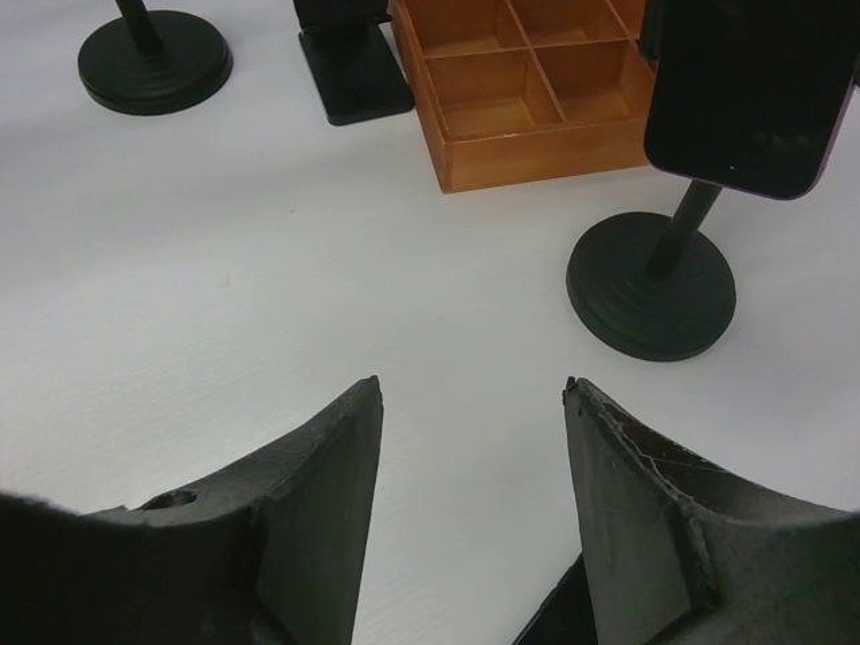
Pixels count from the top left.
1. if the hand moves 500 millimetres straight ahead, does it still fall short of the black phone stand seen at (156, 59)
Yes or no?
No.
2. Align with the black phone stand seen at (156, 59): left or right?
Left.
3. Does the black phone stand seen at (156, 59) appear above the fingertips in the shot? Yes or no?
Yes.
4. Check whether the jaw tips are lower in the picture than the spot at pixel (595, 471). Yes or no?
No.
